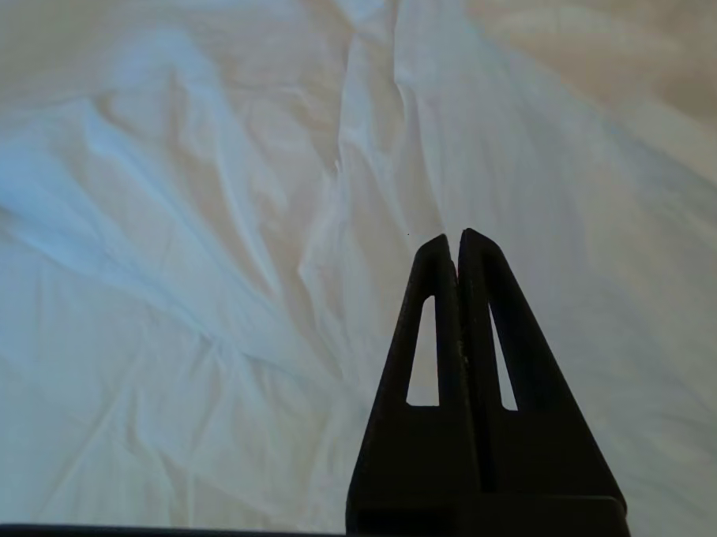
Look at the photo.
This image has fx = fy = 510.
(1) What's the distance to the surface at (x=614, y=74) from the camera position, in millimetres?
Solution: Approximately 376 mm
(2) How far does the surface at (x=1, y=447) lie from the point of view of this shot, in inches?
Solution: Approximately 19.8 in
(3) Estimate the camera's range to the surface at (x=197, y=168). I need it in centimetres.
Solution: Approximately 46.9 cm
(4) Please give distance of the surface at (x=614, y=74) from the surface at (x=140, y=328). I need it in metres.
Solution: Approximately 0.473 m
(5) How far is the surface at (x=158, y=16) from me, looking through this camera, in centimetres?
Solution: Approximately 59.6 cm
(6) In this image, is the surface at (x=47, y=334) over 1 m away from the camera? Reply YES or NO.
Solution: NO
